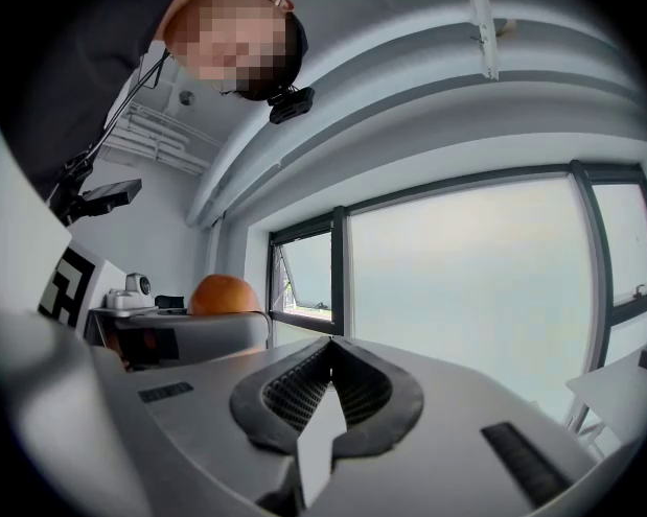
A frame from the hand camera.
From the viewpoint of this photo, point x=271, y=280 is 158.8 centimetres away.
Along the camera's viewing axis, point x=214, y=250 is 173.3 centimetres out.
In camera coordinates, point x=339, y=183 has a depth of 82.6 centimetres.
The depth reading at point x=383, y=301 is 93.8 centimetres.
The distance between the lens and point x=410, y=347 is 79.4 centimetres.
